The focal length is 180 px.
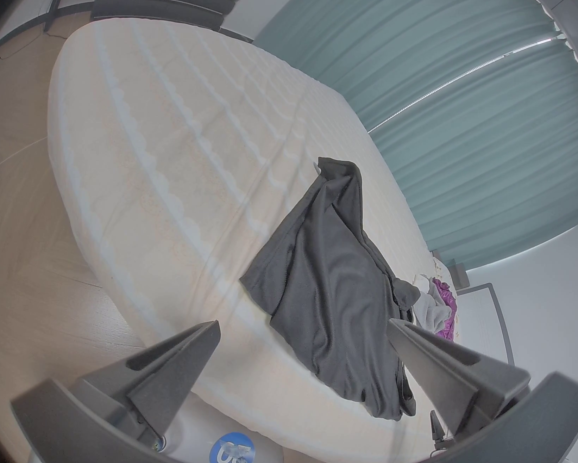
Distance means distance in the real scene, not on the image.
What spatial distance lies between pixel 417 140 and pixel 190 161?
165.6 cm

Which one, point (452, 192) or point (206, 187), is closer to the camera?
point (206, 187)

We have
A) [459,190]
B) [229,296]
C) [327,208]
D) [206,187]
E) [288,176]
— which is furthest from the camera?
[459,190]

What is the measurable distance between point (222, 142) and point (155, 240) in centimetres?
15.6

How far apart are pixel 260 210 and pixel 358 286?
0.223 m

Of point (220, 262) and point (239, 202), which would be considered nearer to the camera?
point (220, 262)

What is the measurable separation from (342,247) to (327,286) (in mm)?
134

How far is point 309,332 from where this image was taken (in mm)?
180

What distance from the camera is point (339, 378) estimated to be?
0.617 ft

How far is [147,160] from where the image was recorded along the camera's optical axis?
0.510 ft

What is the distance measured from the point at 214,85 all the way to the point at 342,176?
0.943 ft

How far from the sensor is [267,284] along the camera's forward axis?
179mm

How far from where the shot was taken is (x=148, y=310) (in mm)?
124

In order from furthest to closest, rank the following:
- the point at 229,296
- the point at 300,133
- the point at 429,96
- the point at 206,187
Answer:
the point at 429,96 → the point at 300,133 → the point at 206,187 → the point at 229,296

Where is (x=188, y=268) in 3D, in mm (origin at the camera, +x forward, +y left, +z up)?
(154, 92, -33)

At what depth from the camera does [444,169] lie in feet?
3.782

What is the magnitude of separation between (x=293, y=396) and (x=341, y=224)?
0.293 m

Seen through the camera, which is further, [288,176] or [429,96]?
[429,96]

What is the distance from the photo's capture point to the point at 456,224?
1266mm

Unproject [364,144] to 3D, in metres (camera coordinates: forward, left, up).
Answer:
(0.860, -0.393, 0.460)

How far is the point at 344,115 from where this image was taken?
2.735 ft

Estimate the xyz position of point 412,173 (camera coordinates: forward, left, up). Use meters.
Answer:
(1.324, -1.047, 0.507)

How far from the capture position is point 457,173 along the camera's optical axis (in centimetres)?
109.8
